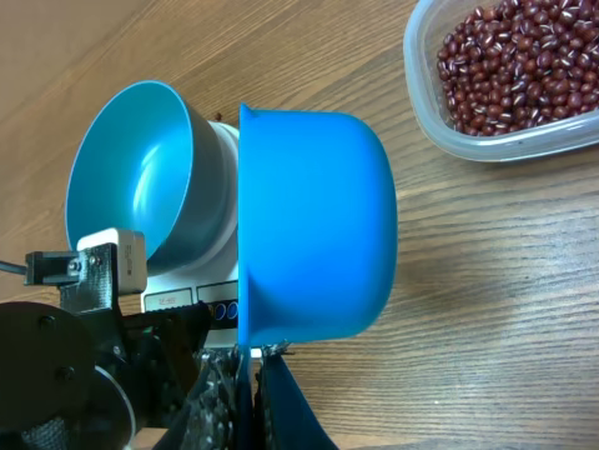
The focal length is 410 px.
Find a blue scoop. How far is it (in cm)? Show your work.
Location: (317, 199)
Edges: (238, 225), (396, 225)
Size in the image = 396 - 238 = 158 px
Actual size ≈ 3.7 cm
Depth = focal length × actual size / size in the image = 410 × 3.7 / 158 = 9.6 cm
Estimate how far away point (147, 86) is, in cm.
33.3
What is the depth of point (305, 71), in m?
0.369
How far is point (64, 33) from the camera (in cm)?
61.2
